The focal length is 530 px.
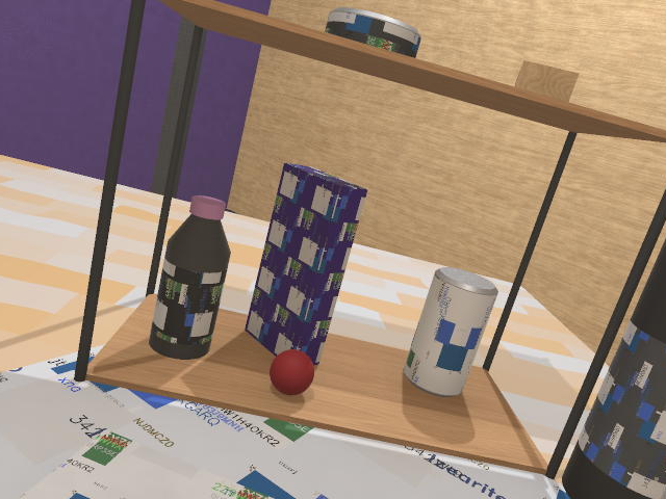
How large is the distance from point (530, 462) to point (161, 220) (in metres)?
0.437

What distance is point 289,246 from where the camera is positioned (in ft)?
1.707

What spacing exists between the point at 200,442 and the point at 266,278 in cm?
19.4

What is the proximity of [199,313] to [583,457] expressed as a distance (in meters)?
0.349

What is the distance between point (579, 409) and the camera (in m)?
0.446

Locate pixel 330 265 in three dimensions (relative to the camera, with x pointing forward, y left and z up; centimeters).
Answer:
(50.0, 0.3, -1.5)

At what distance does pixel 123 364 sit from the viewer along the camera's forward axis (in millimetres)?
453

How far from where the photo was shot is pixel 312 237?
0.496 metres

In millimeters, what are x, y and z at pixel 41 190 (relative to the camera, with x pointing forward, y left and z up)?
(896, 491, 99)

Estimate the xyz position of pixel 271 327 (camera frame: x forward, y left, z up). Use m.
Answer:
(0.541, 0.063, -0.080)

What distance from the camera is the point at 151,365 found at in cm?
46.2

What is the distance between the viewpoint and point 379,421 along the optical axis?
47.0 cm

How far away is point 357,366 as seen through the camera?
0.562 m

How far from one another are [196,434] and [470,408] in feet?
0.921

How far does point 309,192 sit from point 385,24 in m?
0.160

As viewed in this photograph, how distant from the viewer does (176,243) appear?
0.463m

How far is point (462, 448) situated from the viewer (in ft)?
1.520
